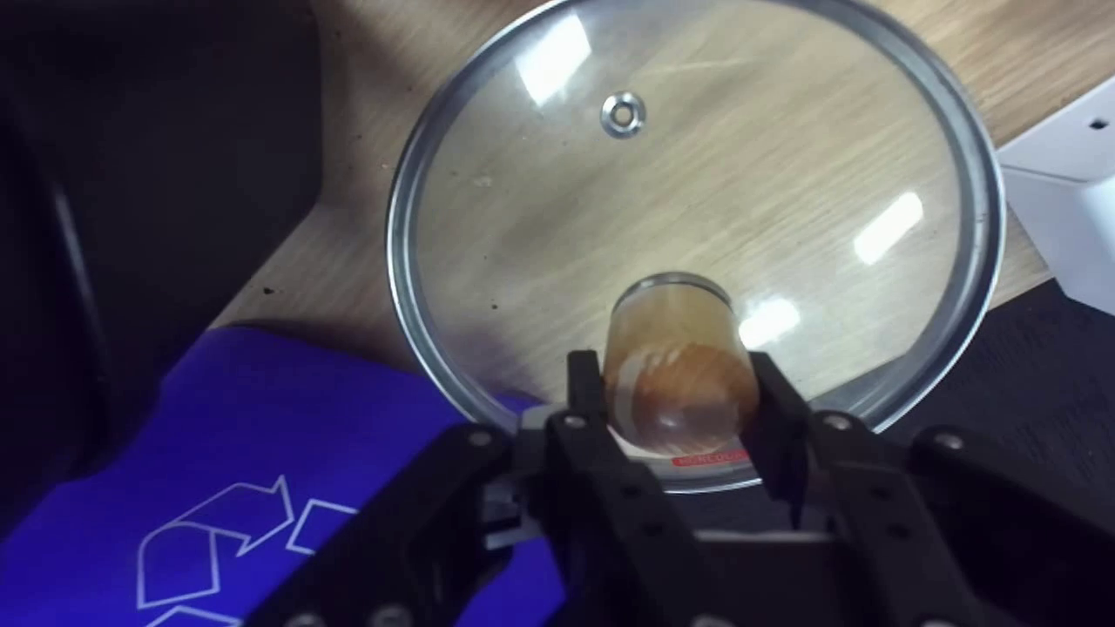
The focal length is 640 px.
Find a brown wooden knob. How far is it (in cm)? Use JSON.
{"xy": [679, 349], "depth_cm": 14.7}
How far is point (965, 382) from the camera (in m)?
1.203
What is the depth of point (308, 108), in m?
0.261
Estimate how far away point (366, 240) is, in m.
0.307
